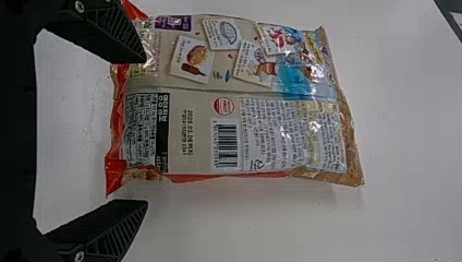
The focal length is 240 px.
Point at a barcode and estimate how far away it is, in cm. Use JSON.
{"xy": [225, 129], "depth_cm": 17.6}
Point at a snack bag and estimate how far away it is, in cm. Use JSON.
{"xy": [231, 109], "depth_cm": 18.3}
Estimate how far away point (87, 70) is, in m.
0.222
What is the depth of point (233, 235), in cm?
18.5
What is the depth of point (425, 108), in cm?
29.8
